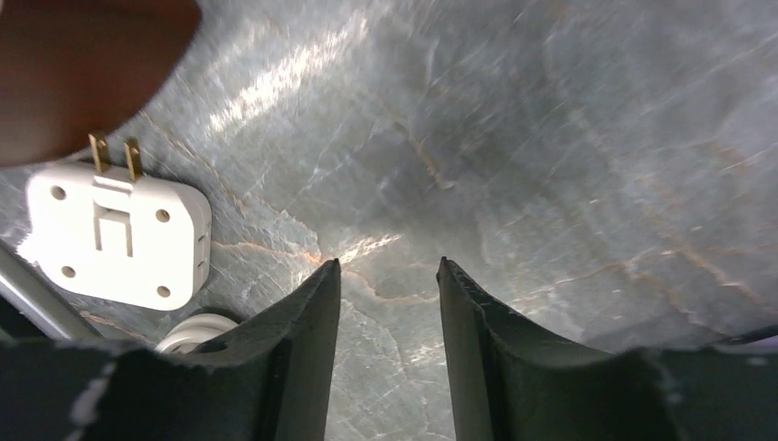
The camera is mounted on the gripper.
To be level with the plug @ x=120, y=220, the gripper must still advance 1.8 centimeters.
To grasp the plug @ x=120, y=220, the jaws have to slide left.
